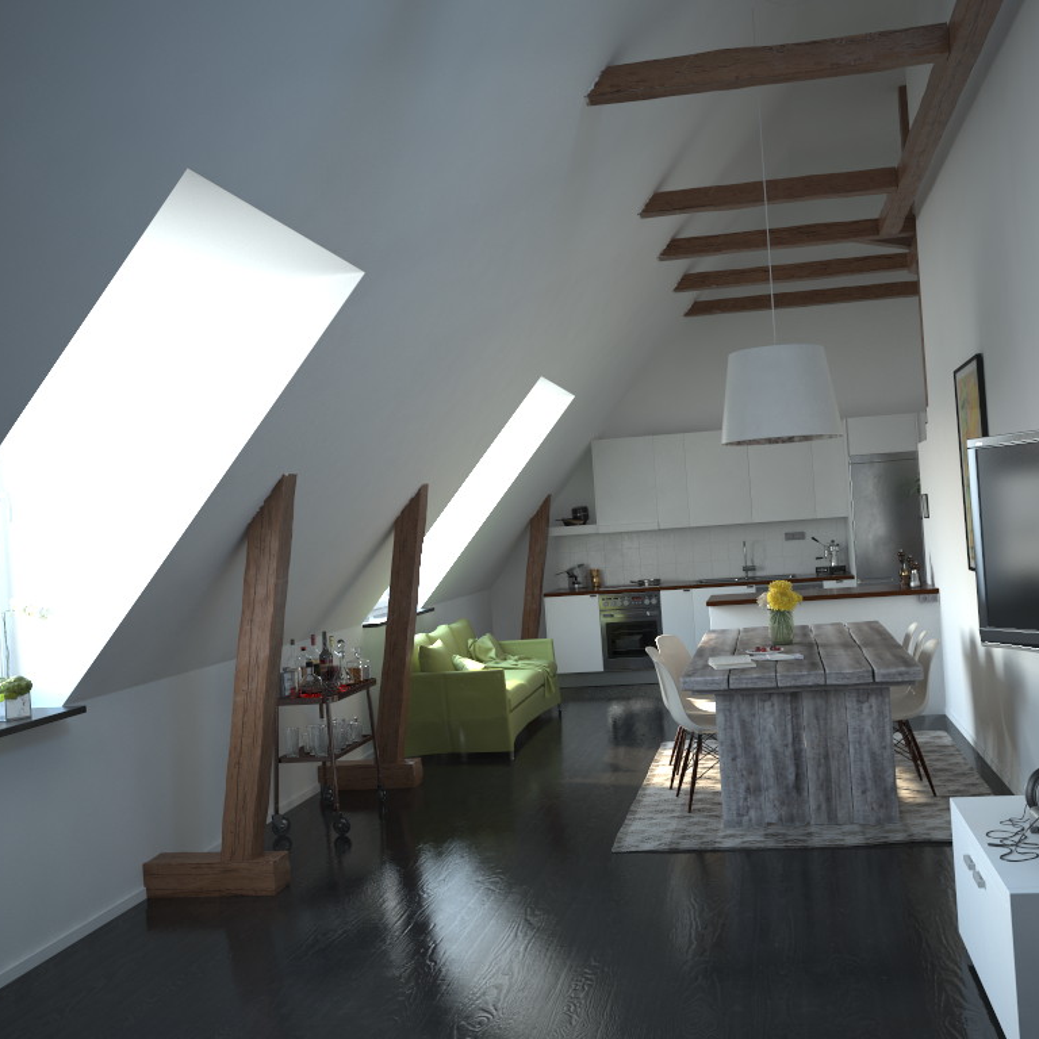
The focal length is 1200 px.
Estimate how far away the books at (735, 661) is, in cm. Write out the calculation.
Opposite edges: (708, 663), (754, 660)
True size ≈ 23.6 cm
Apparent size = √((754 - 708)² + (663 - 660)²) = 46 px
Distance from the camera = focal length · true size / apparent size = 1200 · 23.6 / 46 = 615.7 cm
